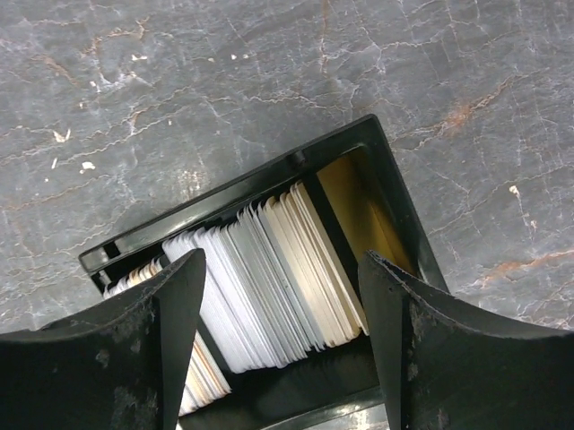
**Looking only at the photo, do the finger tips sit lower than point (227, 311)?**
No

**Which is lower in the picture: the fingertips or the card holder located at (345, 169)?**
The fingertips

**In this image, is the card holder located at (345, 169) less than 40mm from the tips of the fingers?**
No

